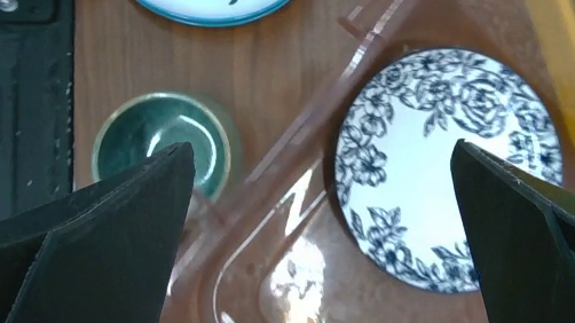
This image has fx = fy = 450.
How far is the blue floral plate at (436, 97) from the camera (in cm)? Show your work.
True size ~ 21.4 cm
Edge pixels: (367, 256), (512, 71)
Apparent size = sqrt((512 - 367)**2 + (256 - 71)**2) = 235 px
Depth = focal length * true size / apparent size = 450 * 21.4 / 235 = 41.0 cm
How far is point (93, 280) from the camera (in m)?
0.085
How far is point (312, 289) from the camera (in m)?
0.391
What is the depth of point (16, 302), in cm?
6.4
